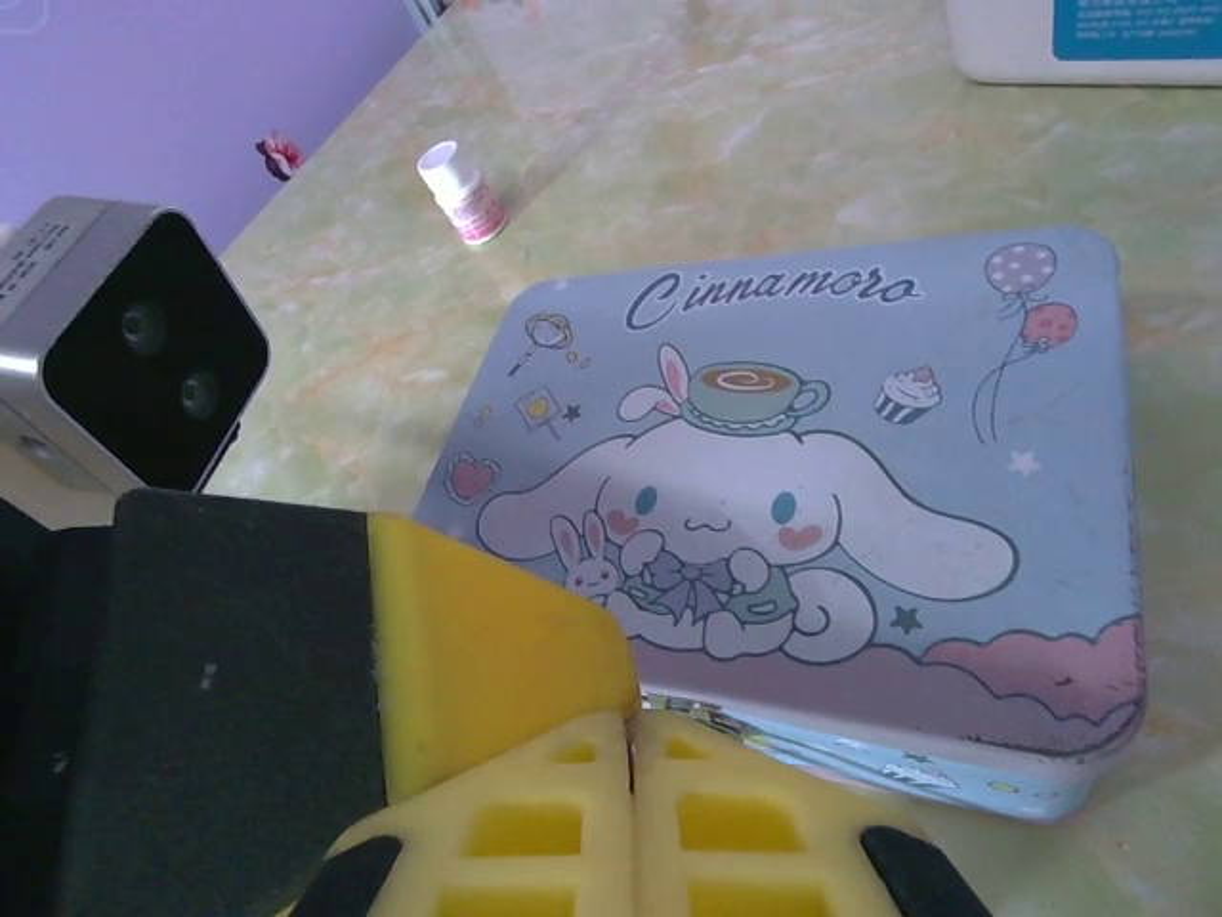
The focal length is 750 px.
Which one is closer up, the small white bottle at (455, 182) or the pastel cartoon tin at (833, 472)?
the pastel cartoon tin
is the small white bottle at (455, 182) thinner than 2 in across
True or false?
true
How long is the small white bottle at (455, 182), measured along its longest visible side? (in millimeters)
approx. 55 mm
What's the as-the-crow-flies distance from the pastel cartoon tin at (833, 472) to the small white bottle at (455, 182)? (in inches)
approx. 12.0 in
